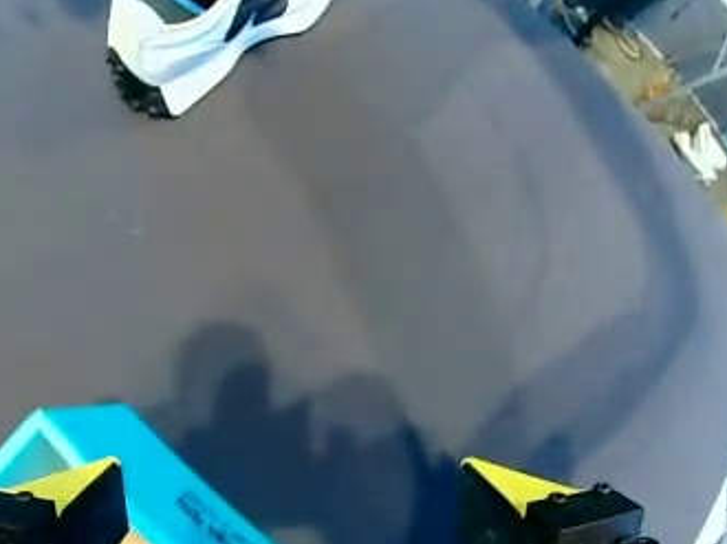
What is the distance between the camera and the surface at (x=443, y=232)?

That's 39.9 cm.

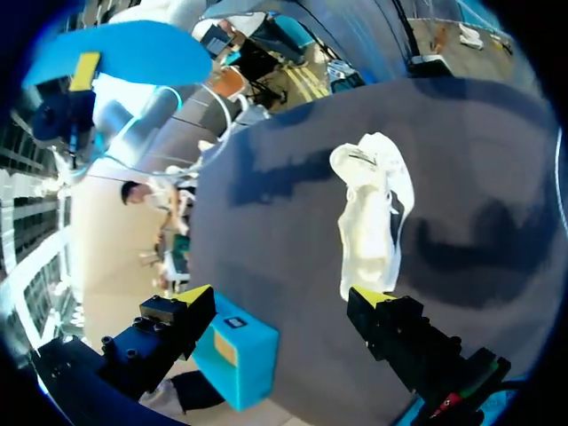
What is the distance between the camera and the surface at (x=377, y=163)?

That's 18.0 cm.

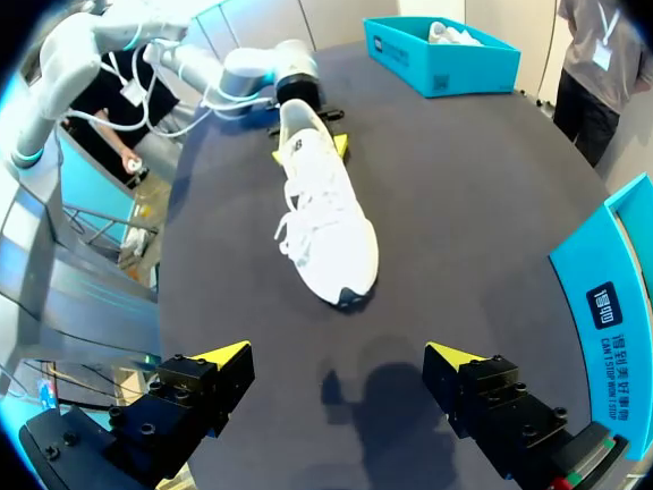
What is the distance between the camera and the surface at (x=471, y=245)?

That's 27.6 cm.

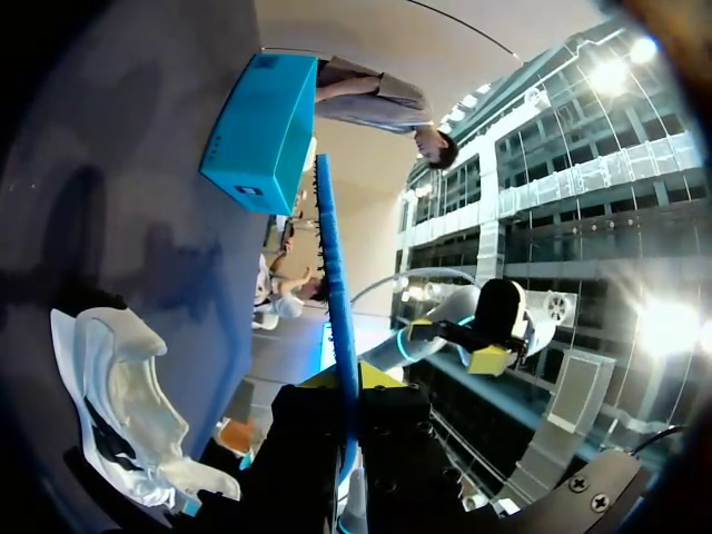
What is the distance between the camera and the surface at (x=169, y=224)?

That's 26.4 cm.

